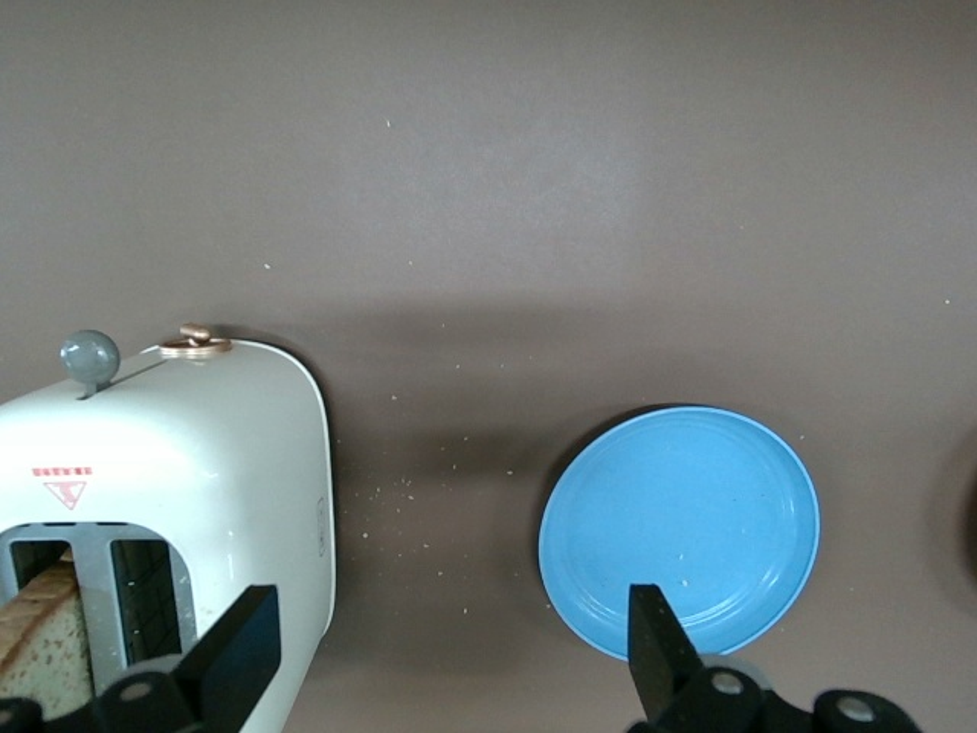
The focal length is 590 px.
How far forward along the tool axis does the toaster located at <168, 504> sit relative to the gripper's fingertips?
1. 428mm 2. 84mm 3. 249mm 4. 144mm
2

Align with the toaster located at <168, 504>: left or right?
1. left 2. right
1

